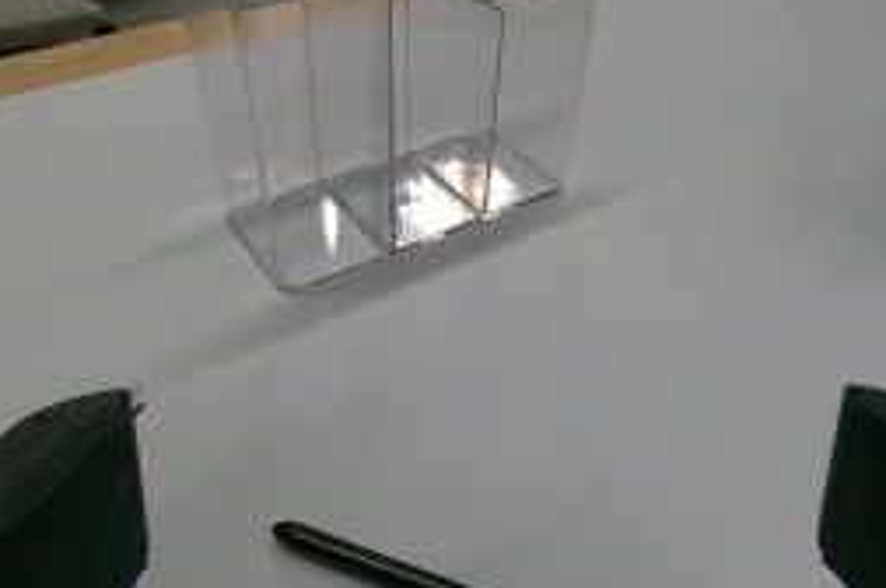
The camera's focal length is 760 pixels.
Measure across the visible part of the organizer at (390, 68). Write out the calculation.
Real size ≈ 13.1 cm
Edge pixels: (211, 122), (572, 122)
Apparent size = 572 - 211 = 361 px
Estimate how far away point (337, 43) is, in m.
0.213
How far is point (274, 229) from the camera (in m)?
0.244
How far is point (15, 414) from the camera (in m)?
0.229
